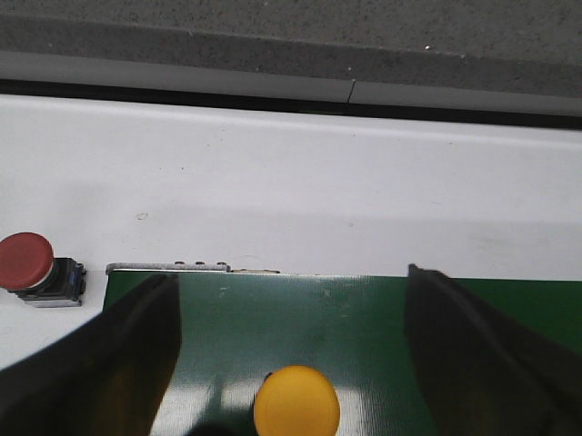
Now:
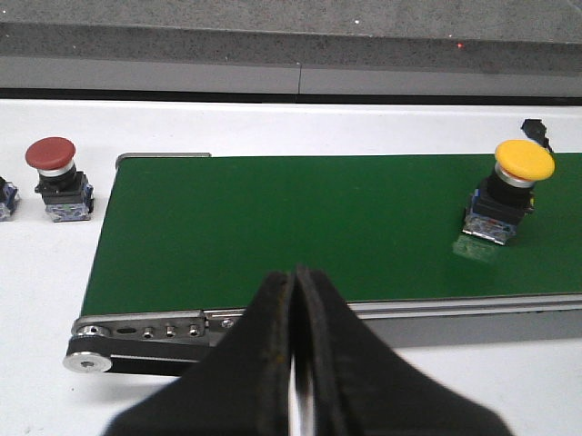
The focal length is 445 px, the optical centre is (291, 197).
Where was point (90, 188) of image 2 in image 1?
[79, 268]
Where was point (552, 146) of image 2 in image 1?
out of view
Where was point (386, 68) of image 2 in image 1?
[472, 89]
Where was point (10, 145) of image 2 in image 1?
out of view
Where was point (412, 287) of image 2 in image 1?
out of view
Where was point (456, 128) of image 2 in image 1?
[548, 171]
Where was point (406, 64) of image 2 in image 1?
[503, 87]
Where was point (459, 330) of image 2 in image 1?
out of view
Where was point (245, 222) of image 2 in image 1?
hidden
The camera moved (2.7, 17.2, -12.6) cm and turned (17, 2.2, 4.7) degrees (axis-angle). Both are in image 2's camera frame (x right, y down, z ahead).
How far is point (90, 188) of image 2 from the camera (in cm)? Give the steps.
Same point in image 1: (79, 268)
Lens distortion: small
Corrected for the turn = (79, 268) rotated by (-17, -2.2, -4.7) degrees = (47, 439)
Disparity in y = 439 - 188 = 251 px
Pixels from centre = 439 - 197 = 242 px
Depth = (focal length * move down - pixels from centre * move ahead) / disparity = (445 * 17.2 - 242 * (-12.6)) / 251 = (7654 - (-3049.2)) / 251 = 10703.2 / 251 = 42.6 cm
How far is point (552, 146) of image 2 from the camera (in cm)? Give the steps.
Same point in image 1: out of view, so can't triangulate
Estimated depth ≈ 54.7 cm
